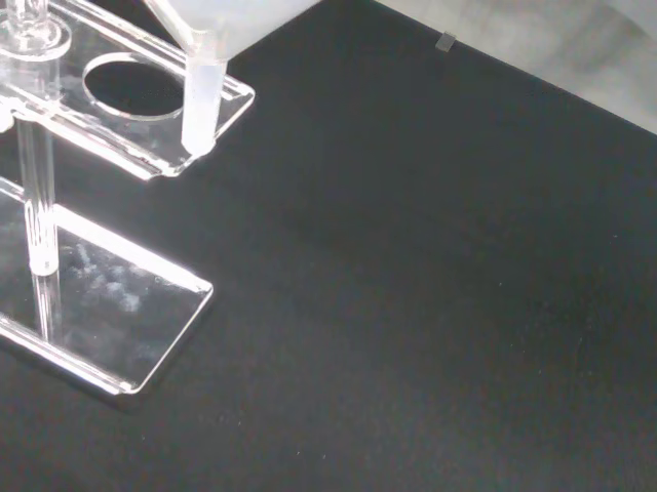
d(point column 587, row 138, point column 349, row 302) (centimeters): 41.7
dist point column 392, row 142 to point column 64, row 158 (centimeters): 29.9
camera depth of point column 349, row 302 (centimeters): 46.9
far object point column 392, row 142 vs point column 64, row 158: point column 392, row 142
